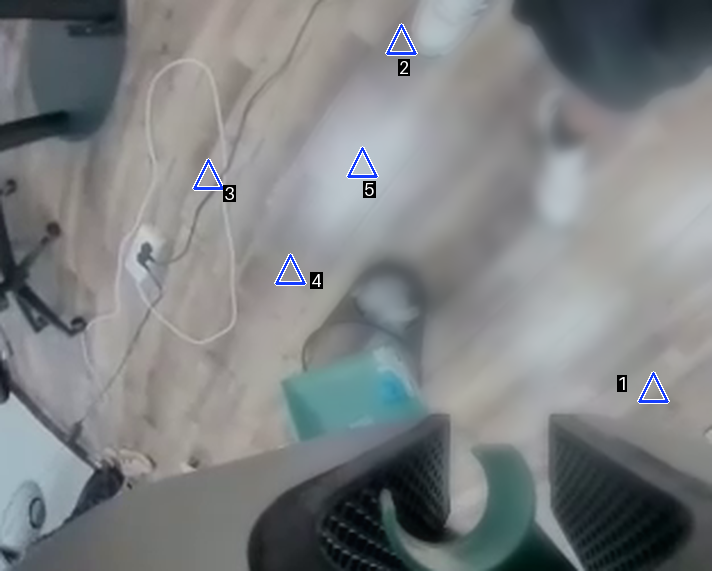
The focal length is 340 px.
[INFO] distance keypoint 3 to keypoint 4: 313 millimeters
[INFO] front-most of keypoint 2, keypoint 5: keypoint 2
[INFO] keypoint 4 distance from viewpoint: 927 millimeters
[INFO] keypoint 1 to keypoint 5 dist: 1079 millimeters
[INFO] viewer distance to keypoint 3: 870 millimeters
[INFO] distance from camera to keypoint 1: 779 millimeters
